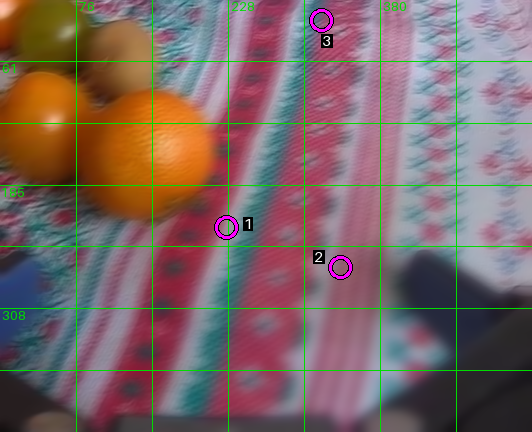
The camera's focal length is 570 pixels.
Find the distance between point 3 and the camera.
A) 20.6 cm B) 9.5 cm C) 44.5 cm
A
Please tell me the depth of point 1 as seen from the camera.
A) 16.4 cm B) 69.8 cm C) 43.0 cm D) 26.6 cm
A
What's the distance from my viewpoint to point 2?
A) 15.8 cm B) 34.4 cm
A
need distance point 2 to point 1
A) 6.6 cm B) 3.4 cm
B
